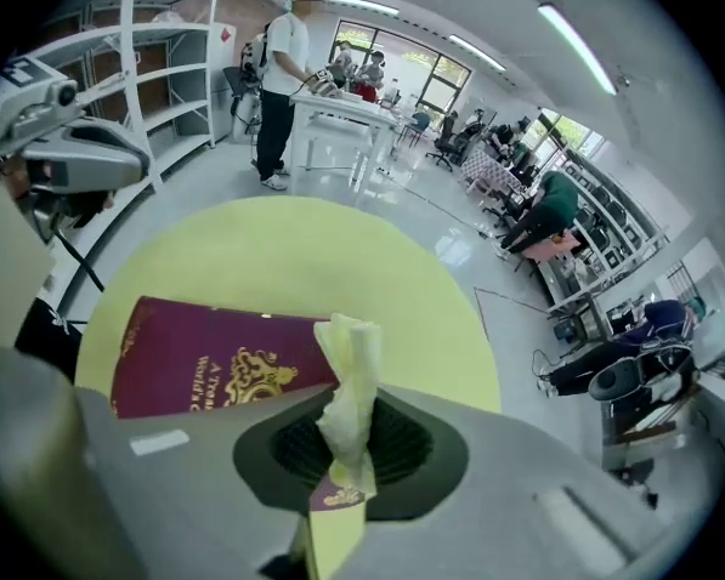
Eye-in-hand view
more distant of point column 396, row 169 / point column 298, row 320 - point column 396, row 169
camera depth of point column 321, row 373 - 0.14 meters
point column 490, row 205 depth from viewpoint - 2.89 meters
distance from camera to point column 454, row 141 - 2.85 meters
